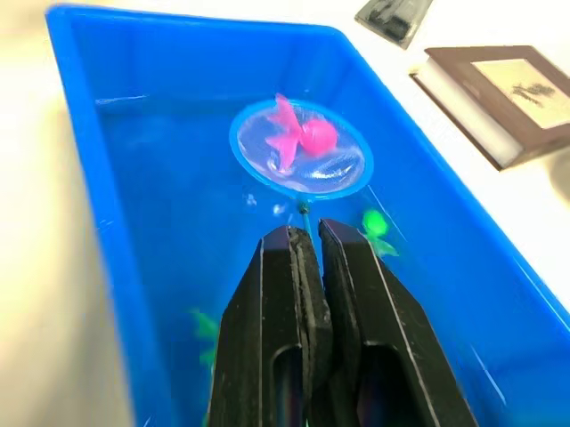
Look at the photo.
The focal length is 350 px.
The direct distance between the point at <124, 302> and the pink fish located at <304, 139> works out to 11.9 centimetres.
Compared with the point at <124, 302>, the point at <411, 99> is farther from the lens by 30.4 centimetres.
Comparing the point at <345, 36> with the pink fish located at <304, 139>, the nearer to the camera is the pink fish located at <304, 139>.
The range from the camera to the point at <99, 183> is 12.9 centimetres.
